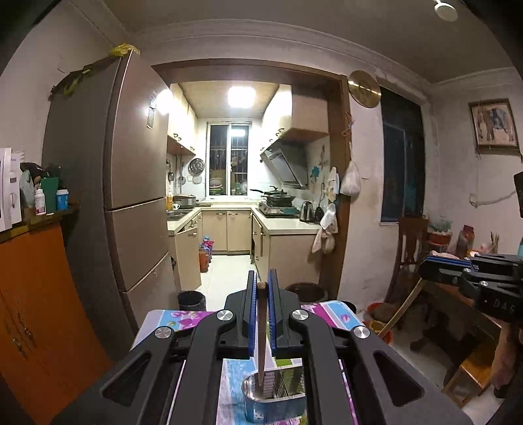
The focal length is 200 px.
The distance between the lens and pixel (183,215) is 2.35 m.
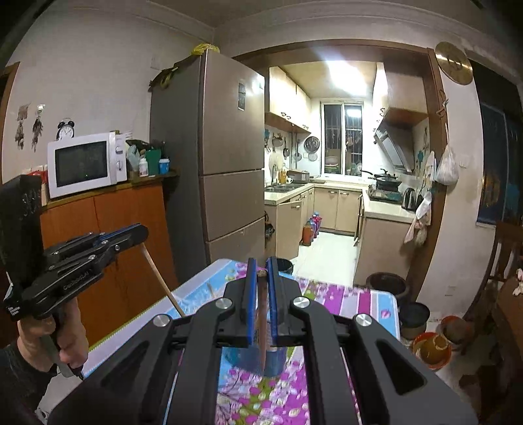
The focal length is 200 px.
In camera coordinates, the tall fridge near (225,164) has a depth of 1.04 m.
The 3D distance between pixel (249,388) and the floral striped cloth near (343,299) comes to 0.43 m.
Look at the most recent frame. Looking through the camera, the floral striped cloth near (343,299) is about 0.61 m away.
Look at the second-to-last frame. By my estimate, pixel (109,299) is 0.67 m from the camera.
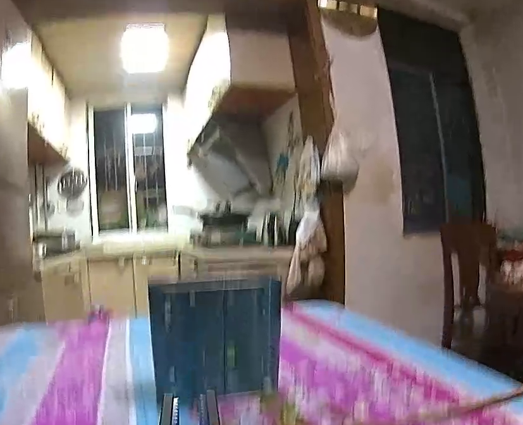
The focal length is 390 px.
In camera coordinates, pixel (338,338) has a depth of 0.64 m.
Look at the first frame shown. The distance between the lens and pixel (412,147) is 1.57 m.
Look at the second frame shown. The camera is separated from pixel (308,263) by 2.26 m.
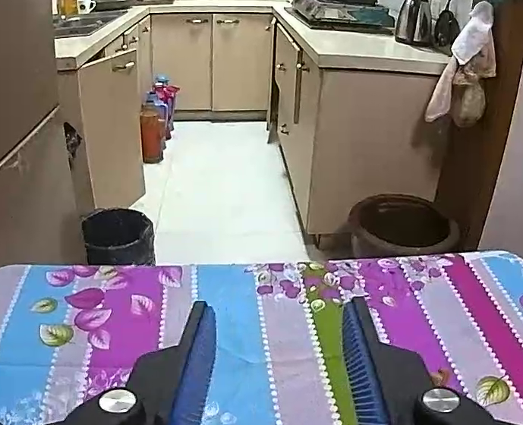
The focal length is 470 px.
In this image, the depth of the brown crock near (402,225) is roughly 1.66 m.
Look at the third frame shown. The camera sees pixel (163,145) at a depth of 3.85 m.
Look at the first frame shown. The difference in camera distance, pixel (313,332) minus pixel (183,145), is -2.22 m.
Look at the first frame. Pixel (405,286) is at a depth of 1.50 m.
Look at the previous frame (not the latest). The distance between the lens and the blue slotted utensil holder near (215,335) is 0.39 m.
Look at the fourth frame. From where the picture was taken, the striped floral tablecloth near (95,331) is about 0.49 m away.
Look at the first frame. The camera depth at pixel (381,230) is 1.56 m.
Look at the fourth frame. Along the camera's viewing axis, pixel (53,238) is 1.08 m out.
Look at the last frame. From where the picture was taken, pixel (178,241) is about 1.91 m away.
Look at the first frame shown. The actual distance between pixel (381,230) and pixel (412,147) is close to 1.01 m.
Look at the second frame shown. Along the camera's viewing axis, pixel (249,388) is 0.32 m out.
